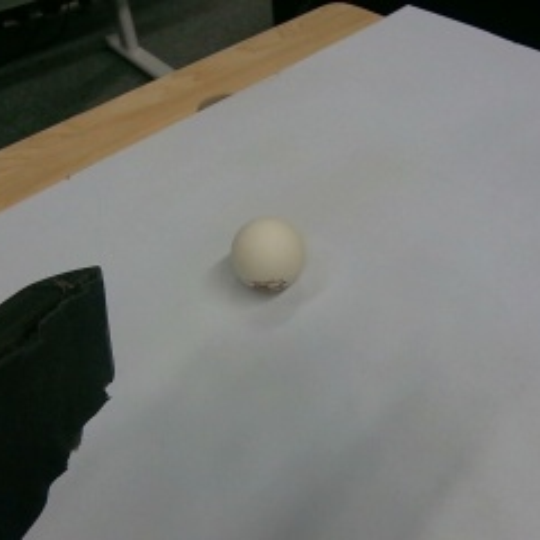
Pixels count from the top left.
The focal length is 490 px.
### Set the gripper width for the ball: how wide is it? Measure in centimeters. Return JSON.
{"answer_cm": 4}

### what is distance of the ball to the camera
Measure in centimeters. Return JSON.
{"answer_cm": 25}

